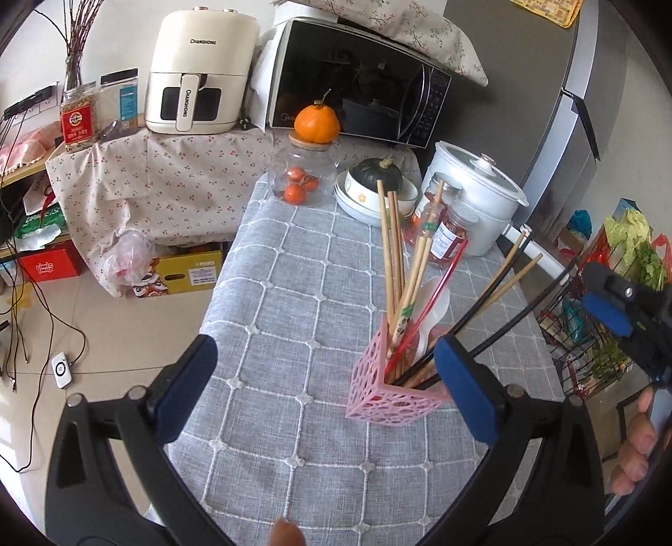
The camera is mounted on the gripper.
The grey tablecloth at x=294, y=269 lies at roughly 37.1 cm from the camera.
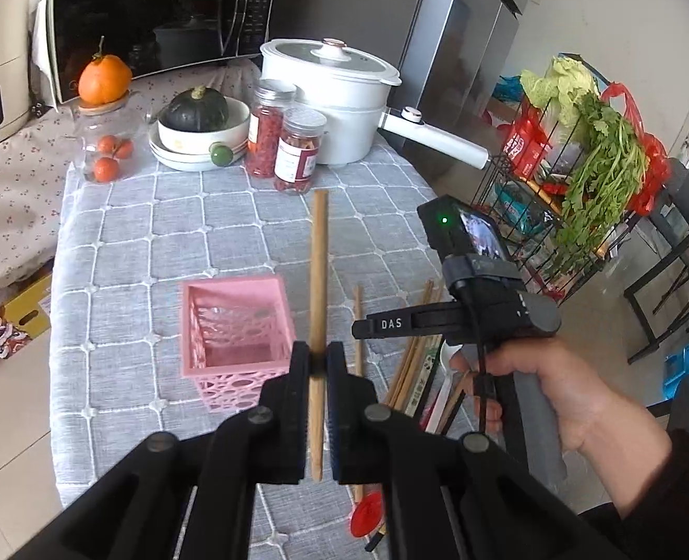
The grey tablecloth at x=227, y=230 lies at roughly 38.5 cm from the camera.
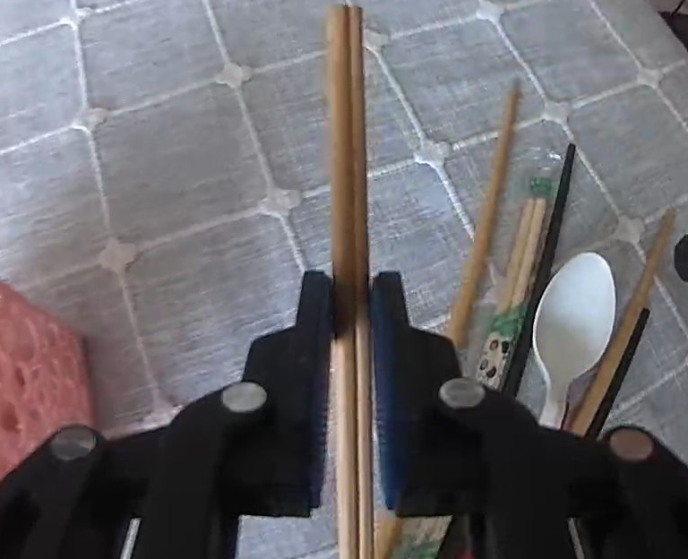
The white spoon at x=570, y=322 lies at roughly 22.3 cm from the camera.
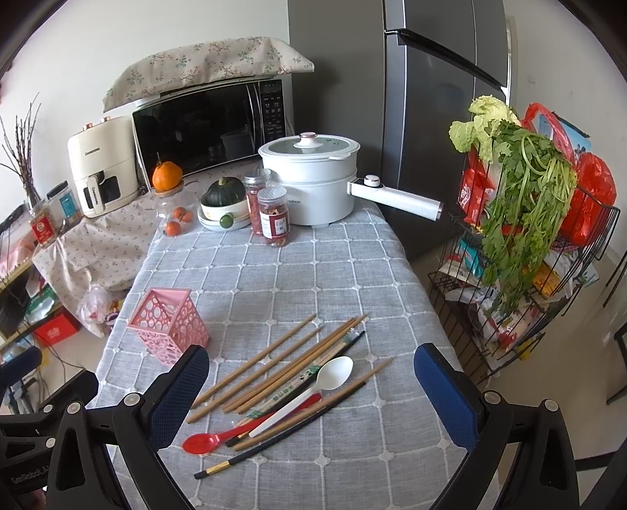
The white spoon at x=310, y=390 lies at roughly 27.8 cm from the camera.
